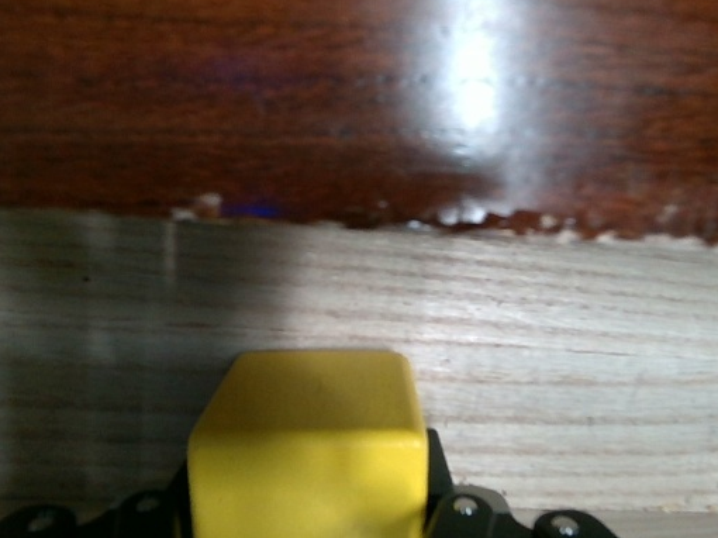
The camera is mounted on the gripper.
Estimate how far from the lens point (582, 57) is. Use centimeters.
Approximately 7.9 centimeters.
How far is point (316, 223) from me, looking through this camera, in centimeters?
Approximately 8.1 centimeters.
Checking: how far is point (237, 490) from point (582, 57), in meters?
Approximately 0.103 meters.
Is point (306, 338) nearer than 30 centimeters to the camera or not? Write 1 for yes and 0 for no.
1
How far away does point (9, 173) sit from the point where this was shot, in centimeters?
Approximately 7.7 centimeters.
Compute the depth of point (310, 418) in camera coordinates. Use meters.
Approximately 0.122 meters.
